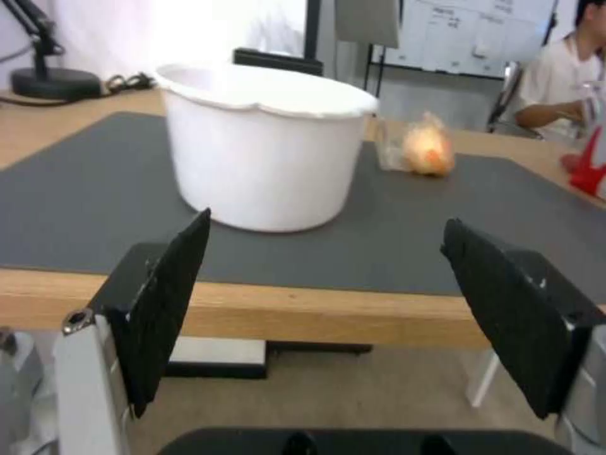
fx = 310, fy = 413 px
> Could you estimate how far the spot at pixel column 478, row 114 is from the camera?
3.055m.
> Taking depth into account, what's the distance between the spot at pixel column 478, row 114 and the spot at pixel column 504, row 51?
0.462m.
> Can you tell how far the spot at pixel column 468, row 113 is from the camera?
3.041m.
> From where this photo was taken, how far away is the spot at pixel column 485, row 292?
0.104m.
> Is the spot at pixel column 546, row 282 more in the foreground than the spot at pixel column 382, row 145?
Yes.
